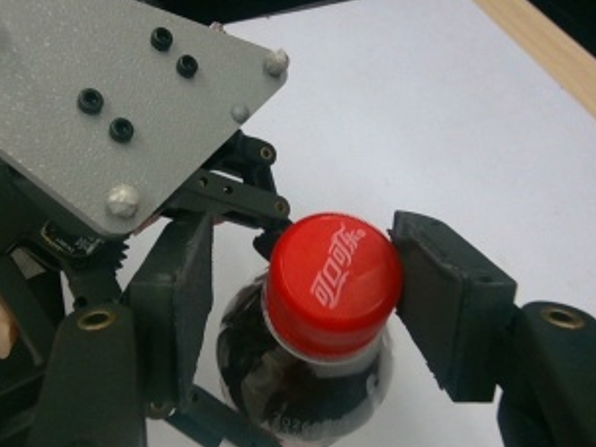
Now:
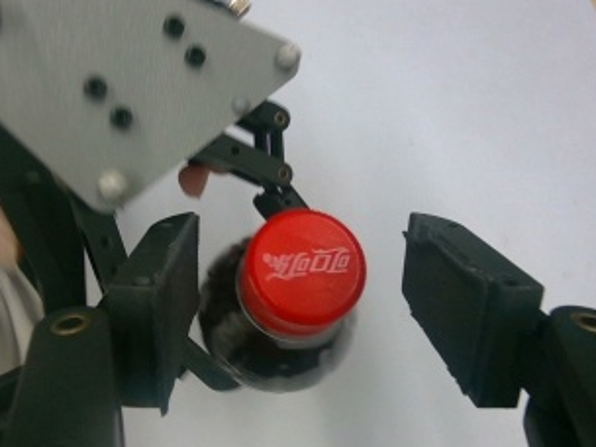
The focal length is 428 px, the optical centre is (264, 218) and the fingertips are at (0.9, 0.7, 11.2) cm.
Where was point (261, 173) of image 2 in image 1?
[259, 210]
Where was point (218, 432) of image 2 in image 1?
out of view
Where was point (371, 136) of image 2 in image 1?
[347, 183]
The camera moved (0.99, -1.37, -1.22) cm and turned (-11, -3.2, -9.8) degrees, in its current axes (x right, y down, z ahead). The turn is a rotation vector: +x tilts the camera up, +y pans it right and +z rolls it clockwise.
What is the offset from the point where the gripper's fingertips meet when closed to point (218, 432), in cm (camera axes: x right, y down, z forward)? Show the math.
Same point in image 1: out of view, so can't triangulate
Estimated depth ≈ 27.0 cm
Right of the camera = (x - centre x) × depth / focal length = (218 - 264) × 27.0 / 428 = -2.9 cm
Down from the camera = (y - centre y) × depth / focal length = (432 - 218) × 27.0 / 428 = 13.5 cm
From the fingertips = (right, down, depth) - fingertips = (-2.9, 13.5, 27.0) - (0.9, 0.7, 11.2) = (-3.8, 12.8, 15.8) cm
Between the fingers? no
